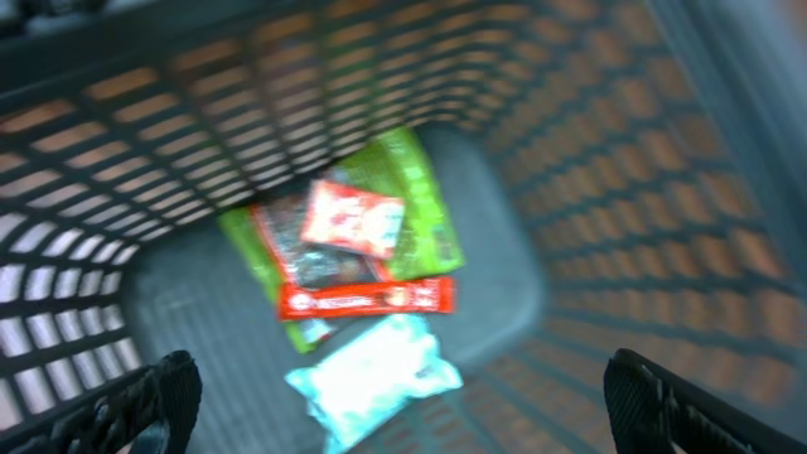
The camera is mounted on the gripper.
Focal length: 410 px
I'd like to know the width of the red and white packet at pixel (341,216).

4.9 cm

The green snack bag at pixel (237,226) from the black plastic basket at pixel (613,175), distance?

30.5 cm

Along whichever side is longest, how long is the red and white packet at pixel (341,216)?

7.7 cm

